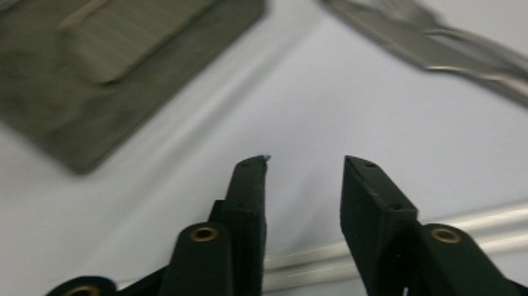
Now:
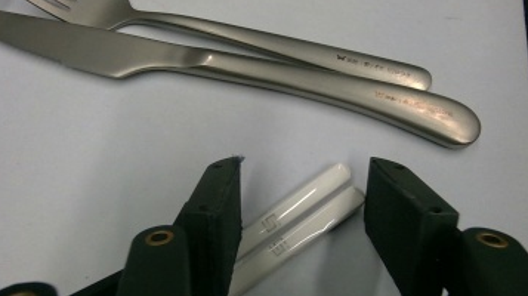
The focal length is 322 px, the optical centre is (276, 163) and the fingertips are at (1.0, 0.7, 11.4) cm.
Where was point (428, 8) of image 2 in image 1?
out of view
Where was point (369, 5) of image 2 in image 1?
out of view
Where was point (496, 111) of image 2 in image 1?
out of view
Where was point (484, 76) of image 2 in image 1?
out of view
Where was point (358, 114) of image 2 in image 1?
out of view
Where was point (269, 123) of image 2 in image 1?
out of view
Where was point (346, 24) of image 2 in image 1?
out of view
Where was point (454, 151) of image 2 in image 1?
out of view
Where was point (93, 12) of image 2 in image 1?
[408, 17]
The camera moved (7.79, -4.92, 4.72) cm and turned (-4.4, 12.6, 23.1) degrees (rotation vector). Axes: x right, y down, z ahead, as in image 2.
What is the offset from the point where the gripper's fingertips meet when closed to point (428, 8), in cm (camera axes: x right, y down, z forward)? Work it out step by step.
Same point in image 1: out of view, so can't triangulate
Depth by eye ≈ 14.4 cm
Right of the camera = (x − centre x) × depth / focal length = (428 − 276) × 14.4 / 322 = 6.8 cm
Down from the camera = (y − centre y) × depth / focal length = (8 − 163) × 14.4 / 322 = -6.9 cm
From the fingertips = (right, down, depth) − fingertips = (6.8, -6.9, 14.4) − (1.0, 0.7, 11.4) = (5.8, -7.6, 3.0) cm
Between the fingers? no
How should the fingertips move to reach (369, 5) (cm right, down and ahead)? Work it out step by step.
Same point in image 1: out of view, so can't triangulate
Depth by eye ≈ 14.5 cm
Right of the camera = (x − centre x) × depth / focal length = (369 − 276) × 14.5 / 322 = 4.2 cm
Down from the camera = (y − centre y) × depth / focal length = (5 − 163) × 14.5 / 322 = -7.1 cm
From the fingertips = (right, down, depth) − fingertips = (4.2, -7.1, 14.5) − (1.0, 0.7, 11.4) = (3.2, -7.8, 3.1) cm
Between the fingers? no
